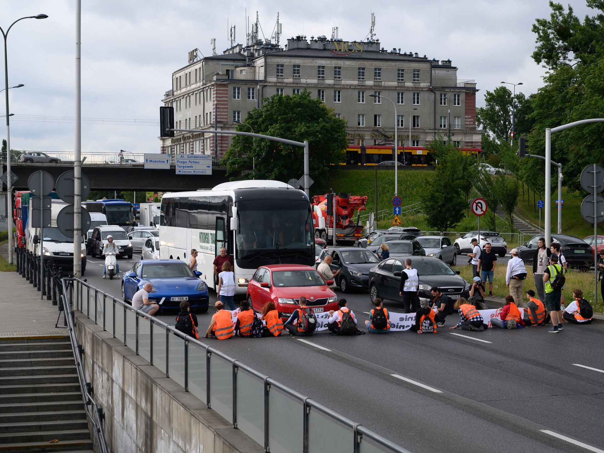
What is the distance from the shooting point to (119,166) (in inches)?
2849

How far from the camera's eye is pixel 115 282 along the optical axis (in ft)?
105

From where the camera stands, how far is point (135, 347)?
14.0 metres

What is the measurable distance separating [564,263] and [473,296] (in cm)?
255

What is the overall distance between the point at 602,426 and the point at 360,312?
12.7 meters

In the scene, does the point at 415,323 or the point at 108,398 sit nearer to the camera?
the point at 108,398

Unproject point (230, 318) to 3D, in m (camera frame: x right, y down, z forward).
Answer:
(-1.54, 1.98, 17.56)

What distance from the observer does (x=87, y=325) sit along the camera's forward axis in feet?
57.1

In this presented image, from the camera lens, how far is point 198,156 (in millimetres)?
73913

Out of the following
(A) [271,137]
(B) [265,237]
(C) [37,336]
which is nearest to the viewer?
(C) [37,336]

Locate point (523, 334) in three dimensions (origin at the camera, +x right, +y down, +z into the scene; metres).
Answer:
(5.06, 2.46, 18.48)

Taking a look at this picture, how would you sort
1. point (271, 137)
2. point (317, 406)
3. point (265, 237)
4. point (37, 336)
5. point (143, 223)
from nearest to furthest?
point (317, 406)
point (37, 336)
point (265, 237)
point (271, 137)
point (143, 223)

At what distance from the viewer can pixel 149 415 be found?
1210 cm

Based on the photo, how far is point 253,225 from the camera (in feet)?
79.8

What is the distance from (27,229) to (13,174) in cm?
1283

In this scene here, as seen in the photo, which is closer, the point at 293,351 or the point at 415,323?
the point at 293,351

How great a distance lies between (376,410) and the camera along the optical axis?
35.1 ft

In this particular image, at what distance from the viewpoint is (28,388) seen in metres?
17.3

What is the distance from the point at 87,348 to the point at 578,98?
49387 millimetres

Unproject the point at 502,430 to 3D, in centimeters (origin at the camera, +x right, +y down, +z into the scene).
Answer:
(241, 245, 973)

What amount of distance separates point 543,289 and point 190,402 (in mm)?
13968

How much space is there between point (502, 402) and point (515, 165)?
5971 cm

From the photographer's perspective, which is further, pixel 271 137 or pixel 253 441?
pixel 271 137
